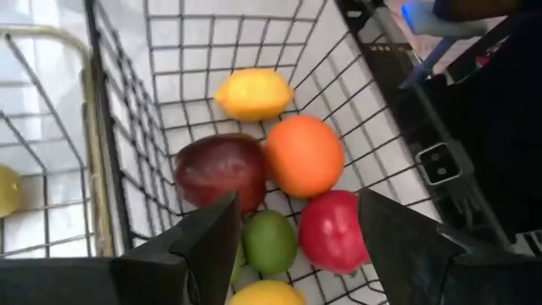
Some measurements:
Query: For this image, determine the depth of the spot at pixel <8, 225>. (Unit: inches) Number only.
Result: 7.8
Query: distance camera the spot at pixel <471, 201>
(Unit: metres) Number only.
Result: 0.320
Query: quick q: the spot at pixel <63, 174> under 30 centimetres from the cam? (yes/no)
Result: yes
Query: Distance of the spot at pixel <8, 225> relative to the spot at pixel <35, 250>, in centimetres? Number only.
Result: 2.7
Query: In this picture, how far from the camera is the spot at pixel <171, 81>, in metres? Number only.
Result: 0.292
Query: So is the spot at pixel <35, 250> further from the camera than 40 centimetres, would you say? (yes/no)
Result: no
